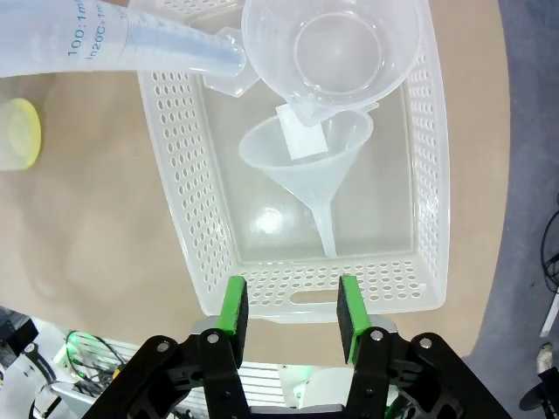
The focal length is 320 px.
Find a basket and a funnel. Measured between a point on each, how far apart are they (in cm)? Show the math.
Basket: pixel (400, 279), depth ≈ 26.8 cm
Funnel: pixel (313, 178), depth ≈ 28.8 cm
Offset in the image plane ≈ 12.1 cm
Depth offset = 28.8 - 26.8 = 2.0 cm
Total distance = √(offset in the image plane² + depth offset²) = √(12.1² + 2.0²) = 12.3 cm
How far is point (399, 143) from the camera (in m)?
0.265
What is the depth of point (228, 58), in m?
0.230
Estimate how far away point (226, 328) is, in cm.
10.6
